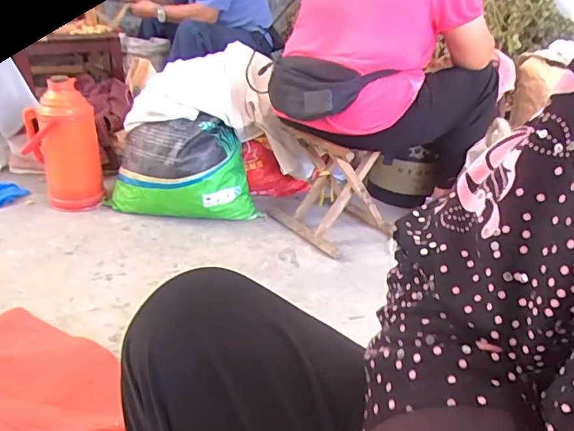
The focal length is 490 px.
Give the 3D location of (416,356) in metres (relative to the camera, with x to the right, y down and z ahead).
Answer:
(0.058, 0.063, 0.220)

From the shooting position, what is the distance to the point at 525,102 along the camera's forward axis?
165.3 centimetres

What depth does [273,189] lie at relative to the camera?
1560 millimetres

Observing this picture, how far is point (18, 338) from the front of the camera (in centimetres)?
88.6

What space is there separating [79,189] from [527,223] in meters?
1.43

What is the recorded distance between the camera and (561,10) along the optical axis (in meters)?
1.95

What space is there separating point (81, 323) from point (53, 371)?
195 mm

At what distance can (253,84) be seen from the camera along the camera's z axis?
139.3 cm

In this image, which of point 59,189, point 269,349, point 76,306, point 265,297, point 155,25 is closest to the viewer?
point 269,349

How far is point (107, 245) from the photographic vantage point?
1255 mm

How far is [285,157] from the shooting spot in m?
1.46

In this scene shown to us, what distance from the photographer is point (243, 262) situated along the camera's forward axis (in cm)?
119.7

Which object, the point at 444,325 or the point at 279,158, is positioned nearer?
the point at 444,325

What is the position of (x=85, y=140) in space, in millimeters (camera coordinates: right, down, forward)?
(-573, -212, 1390)

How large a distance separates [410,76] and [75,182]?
0.98 m

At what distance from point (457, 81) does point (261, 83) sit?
51.5 centimetres

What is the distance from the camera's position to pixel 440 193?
1.38 m

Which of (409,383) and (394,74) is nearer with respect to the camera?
(409,383)

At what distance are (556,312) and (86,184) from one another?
4.725 feet

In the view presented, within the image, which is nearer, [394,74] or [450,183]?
[394,74]

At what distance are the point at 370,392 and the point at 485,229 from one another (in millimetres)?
95

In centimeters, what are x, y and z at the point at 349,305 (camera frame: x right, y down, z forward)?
(13.8, 19.6, 107.2)

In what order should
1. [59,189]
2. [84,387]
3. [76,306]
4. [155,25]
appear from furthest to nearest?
1. [155,25]
2. [59,189]
3. [76,306]
4. [84,387]
